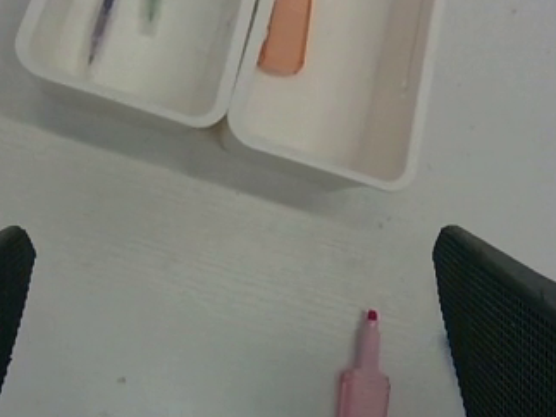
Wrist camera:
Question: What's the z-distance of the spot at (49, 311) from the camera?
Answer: 13.1in

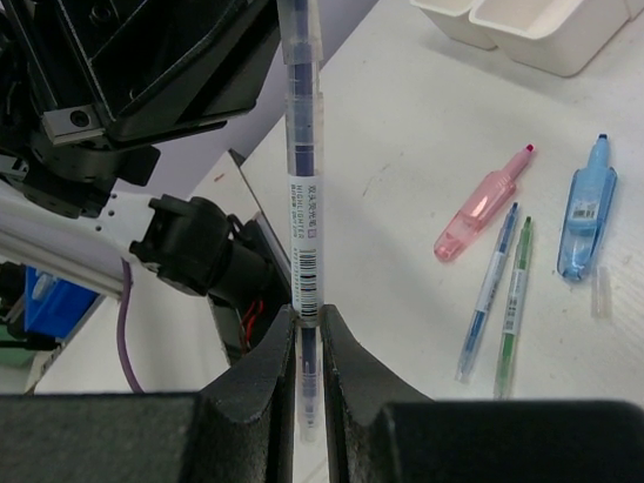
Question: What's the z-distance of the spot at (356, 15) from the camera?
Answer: 27.3in

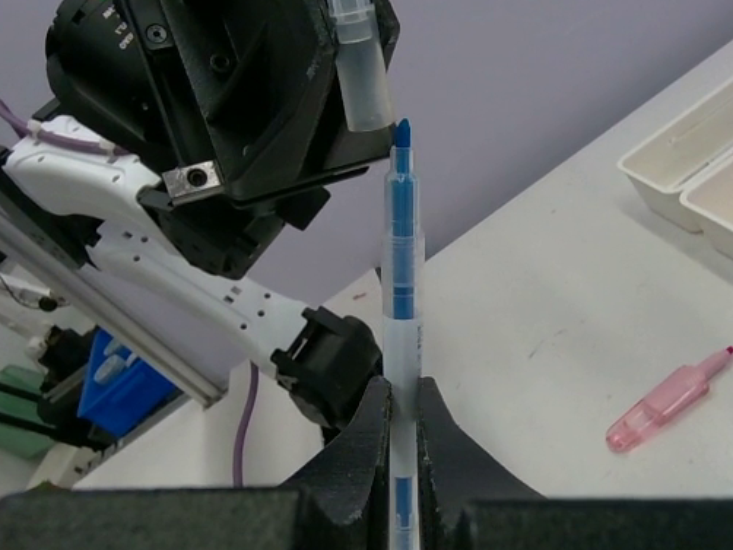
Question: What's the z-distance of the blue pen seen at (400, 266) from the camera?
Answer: 5.1in

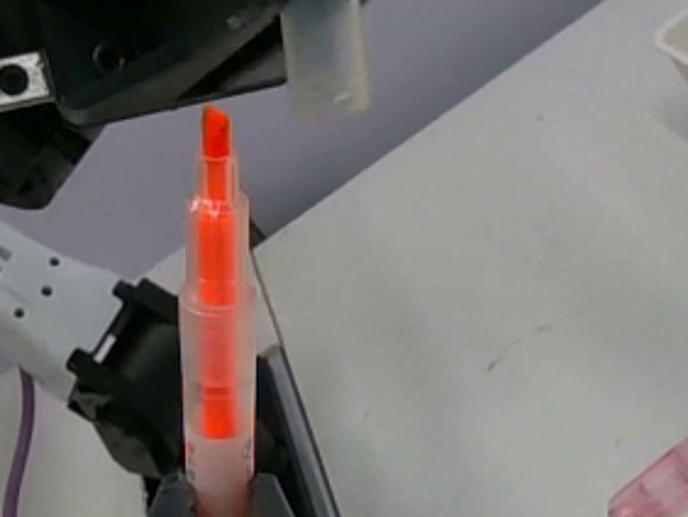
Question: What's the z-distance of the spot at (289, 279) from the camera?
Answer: 28.4in

